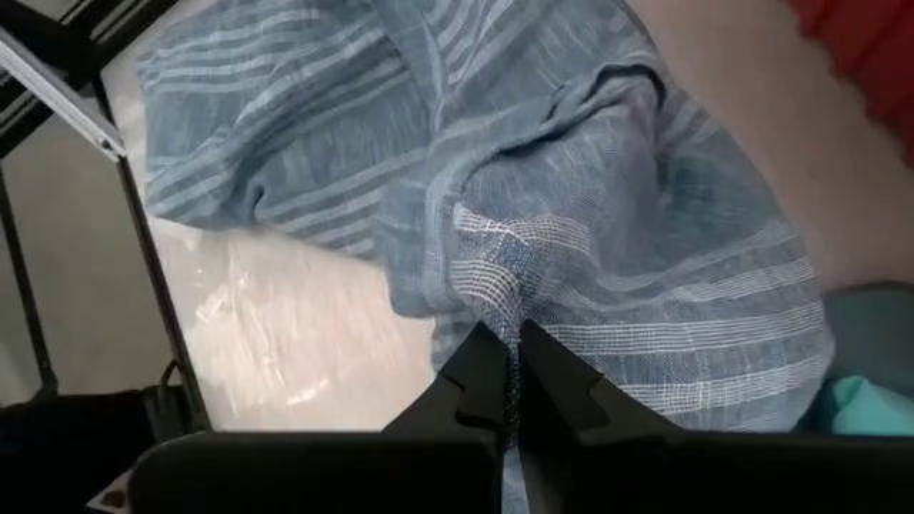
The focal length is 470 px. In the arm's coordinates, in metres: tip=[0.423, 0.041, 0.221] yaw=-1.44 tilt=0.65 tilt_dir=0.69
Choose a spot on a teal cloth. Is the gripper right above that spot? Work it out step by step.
Teal cloth: pixel (874, 413)
Going straight down, the gripper lands at: (597, 341)
Gap right in the image ≈ 0.117 m
Gap up in the image ≈ -0.031 m
Image right, in the arm's axes = (cos(yaw), sin(yaw)) = (cos(-1.44), sin(-1.44)) = (0.130, -0.991)
Image up, in the arm's axes = (-sin(yaw), cos(yaw)) = (0.991, 0.130)
Move = gap right × image right + gap up × image up = 0.117 × (0.130, -0.991) + (-0.031) × (0.991, 0.130) = (-0.016, -0.120) m
Goal = tip + move = (0.423, 0.041) + (-0.016, -0.120) = (0.407, -0.079) m
Length of the move = √((-0.016)² + (-0.120)²) = 0.121 m
Lined up (within 0.02 m)? 0.121 ≥ 0.02, so no
